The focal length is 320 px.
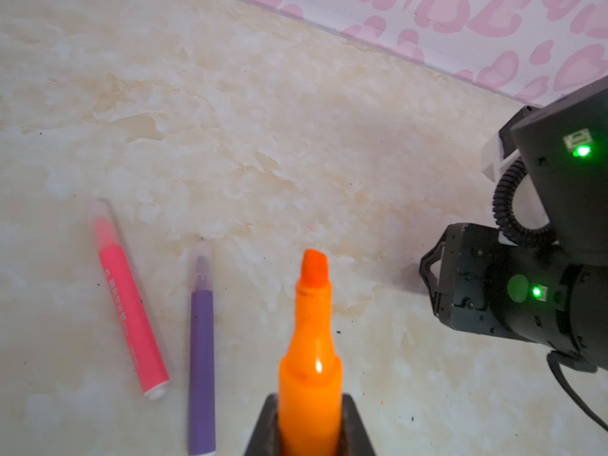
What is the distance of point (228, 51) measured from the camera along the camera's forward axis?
0.359 metres

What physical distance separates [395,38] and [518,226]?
1.257 ft

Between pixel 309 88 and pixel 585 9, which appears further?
pixel 585 9

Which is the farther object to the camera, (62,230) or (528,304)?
(62,230)

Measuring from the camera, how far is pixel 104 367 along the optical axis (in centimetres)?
20.4

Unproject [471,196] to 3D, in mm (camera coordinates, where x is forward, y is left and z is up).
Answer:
(377, -195, 35)

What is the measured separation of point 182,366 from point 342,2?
45.2 centimetres

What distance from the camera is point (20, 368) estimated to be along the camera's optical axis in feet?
0.628

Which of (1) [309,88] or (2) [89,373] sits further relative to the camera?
(1) [309,88]

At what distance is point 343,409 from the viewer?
7.7cm

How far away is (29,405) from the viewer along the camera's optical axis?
185 millimetres

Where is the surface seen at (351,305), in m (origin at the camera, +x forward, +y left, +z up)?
(0.272, -0.040, -0.061)

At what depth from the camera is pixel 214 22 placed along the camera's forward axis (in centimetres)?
37.3

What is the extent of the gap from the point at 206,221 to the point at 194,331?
3.31 inches

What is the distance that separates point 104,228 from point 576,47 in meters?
0.647

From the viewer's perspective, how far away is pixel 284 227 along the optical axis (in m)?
0.285

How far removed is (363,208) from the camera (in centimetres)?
32.1
